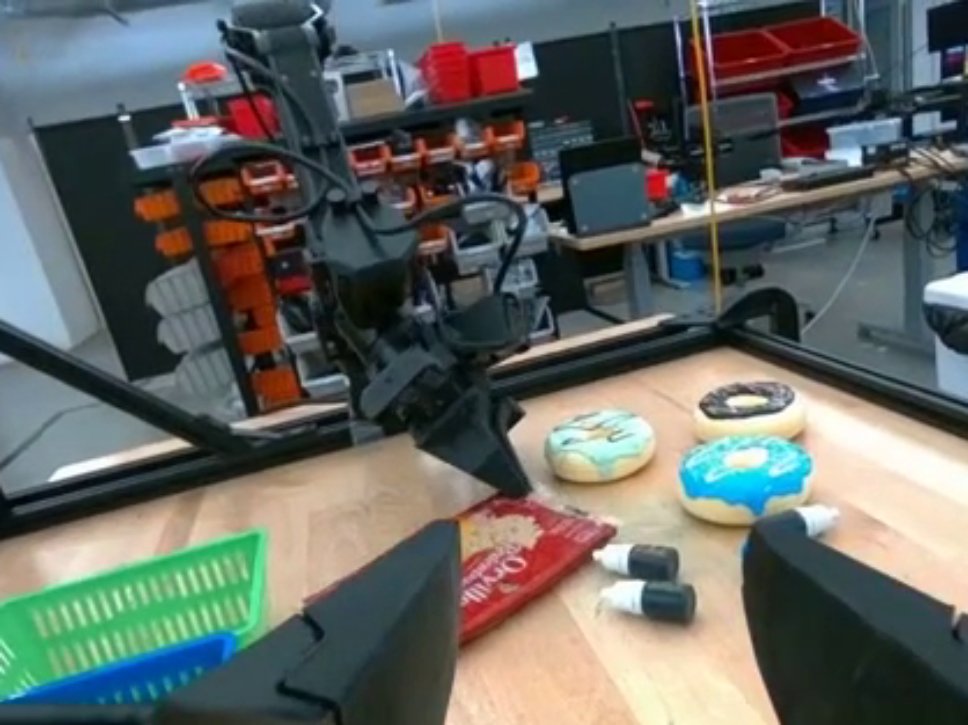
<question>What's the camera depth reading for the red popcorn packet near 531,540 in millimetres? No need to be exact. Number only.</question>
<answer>460</answer>
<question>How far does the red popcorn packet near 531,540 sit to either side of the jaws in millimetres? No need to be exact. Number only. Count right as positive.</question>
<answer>-9</answer>
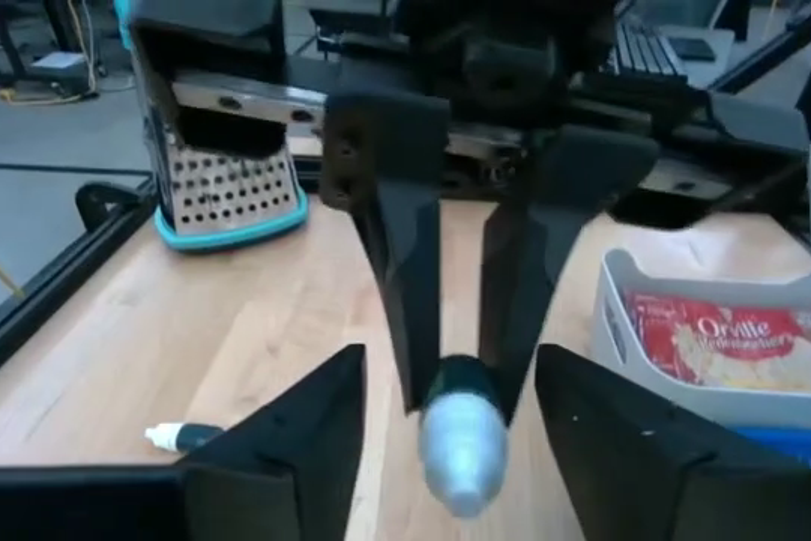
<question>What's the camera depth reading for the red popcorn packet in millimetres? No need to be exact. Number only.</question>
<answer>337</answer>
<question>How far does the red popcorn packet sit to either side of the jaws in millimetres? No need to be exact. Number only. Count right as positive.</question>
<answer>209</answer>
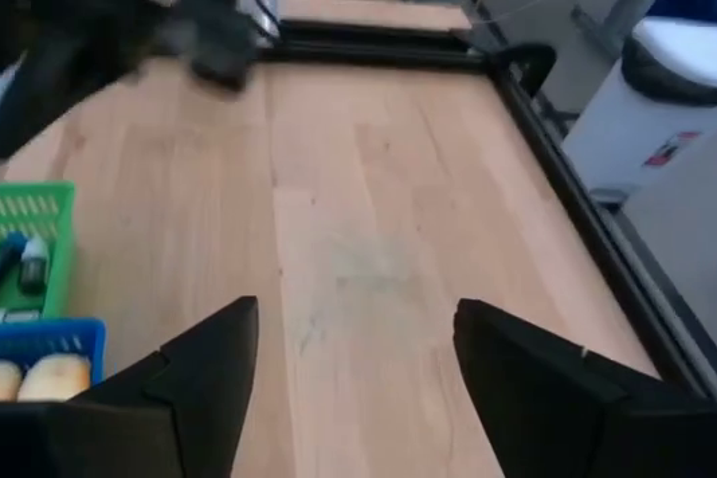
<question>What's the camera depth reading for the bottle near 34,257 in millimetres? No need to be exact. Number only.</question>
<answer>315</answer>
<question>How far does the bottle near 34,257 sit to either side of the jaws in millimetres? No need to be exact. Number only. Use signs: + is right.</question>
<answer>-215</answer>
